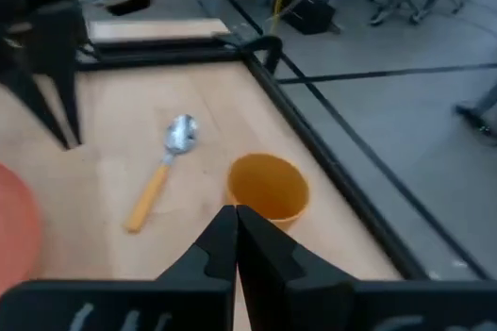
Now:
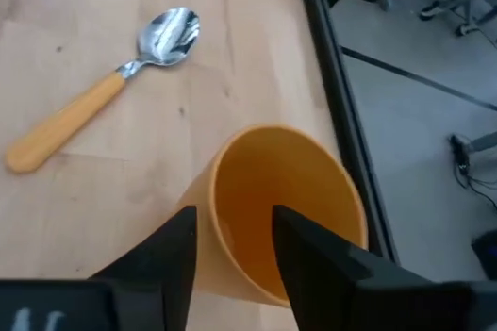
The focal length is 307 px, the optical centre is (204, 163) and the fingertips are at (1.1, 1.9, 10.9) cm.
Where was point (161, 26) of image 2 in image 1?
[174, 131]
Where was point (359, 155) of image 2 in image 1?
[324, 154]
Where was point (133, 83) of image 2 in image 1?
[172, 167]
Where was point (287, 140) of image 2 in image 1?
[257, 160]
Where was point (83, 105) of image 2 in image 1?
[151, 188]
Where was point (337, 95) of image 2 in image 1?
[296, 124]
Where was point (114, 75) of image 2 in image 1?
[160, 166]
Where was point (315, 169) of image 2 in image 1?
[278, 171]
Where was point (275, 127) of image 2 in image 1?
[248, 155]
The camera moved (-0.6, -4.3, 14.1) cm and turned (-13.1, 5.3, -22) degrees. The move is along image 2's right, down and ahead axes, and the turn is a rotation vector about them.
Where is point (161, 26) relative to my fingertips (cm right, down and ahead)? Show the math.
Match in image 1: (174, 131)
Lens distortion: small
Corrected for the turn = (174, 131) rotated by (13.1, -5.3, 22) degrees = (172, 42)
Shift in y = 42 - 26 = 16 px
Pixels from centre = 42 - 163 = -121 px
Depth = (focal length × move down - pixels from centre × move ahead) / shift = (307 × (-4.3) - (-121) × 14.1) / 16 = (-1320.1 - (-1706.1)) / 16 = 386 / 16 = 24.1 cm
Right of the camera = (x - centre x) × depth / focal length = (161 - 204) × 24.1 / 307 = -3.4 cm
Down from the camera = (y - centre y) × depth / focal length = (26 - 163) × 24.1 / 307 = -10.8 cm
Offset = (right, down, depth) - fingertips = (-3.4, -10.8, 24.1) - (1.1, 1.9, 10.9) = (-4.5, -12.7, 13.2) cm
Is that point where the fingertips would close? no
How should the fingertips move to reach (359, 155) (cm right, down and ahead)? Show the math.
Match in image 1: (324, 154)
Lens distortion: small
Corrected for the turn = (324, 154) rotated by (13.1, -5.3, 22) degrees = (302, 126)
Shift in x = 302 - 359 = -57 px
Pixels from centre = 302 - 204 = 98 px
Depth = (focal length × move right - pixels from centre × move ahead) / shift = (307 × (-0.6) - 98 × 14.1) / (-57) = (-184.2 - 1381.8) / (-57) = -1566 / (-57) = 27.5 cm
Right of the camera = (x - centre x) × depth / focal length = (359 - 204) × 27.5 / 307 = 13.9 cm
Down from the camera = (y - centre y) × depth / focal length = (155 - 163) × 27.5 / 307 = -0.7 cm
Offset = (right, down, depth) - fingertips = (13.9, -0.7, 27.5) - (1.1, 1.9, 10.9) = (12.8, -2.6, 16.6) cm
Is that point where the fingertips would close? no
